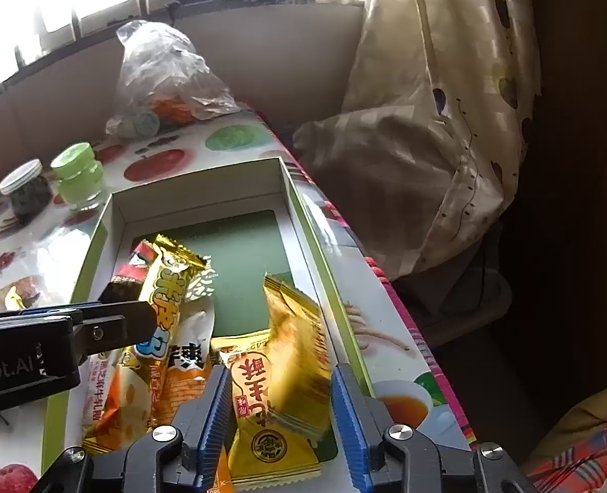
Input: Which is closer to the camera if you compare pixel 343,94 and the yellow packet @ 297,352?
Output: yellow packet @ 297,352
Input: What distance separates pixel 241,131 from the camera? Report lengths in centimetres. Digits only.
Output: 40.5
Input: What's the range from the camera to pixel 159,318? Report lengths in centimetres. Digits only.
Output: 14.4
